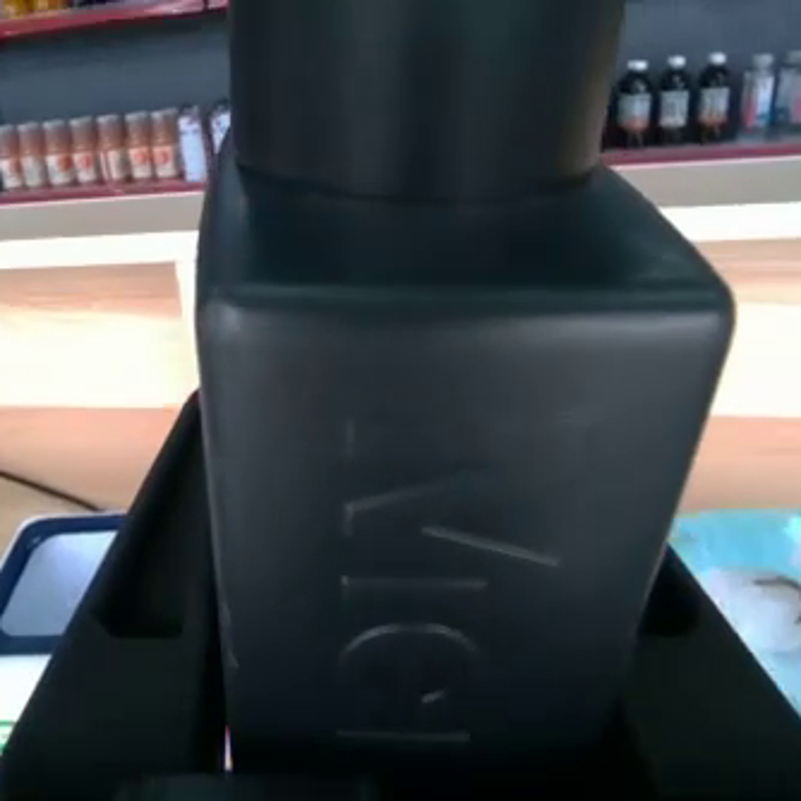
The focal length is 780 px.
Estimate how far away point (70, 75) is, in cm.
206.3
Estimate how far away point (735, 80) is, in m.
1.59
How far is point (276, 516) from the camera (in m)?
0.06
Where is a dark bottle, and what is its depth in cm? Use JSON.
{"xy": [713, 85], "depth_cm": 157.6}
